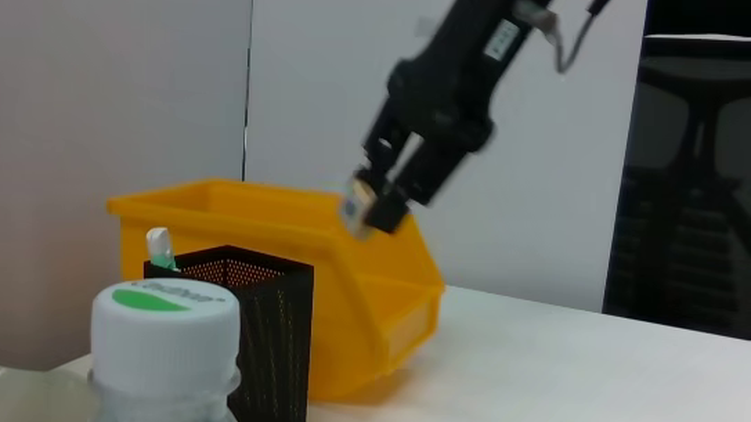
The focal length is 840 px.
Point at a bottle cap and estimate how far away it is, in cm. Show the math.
Location: (165, 334)
Edge pixels: (91, 337), (238, 337)
Apparent size = 238 - 91 = 147 px
Real size ≈ 3.1 cm
Depth = focal length · real size / apparent size = 840 · 3.1 / 147 = 17.7 cm
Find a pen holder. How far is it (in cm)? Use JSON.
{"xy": [273, 288], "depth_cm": 45.7}
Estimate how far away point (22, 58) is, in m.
0.609
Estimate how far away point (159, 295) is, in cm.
18.2
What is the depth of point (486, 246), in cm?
89.0
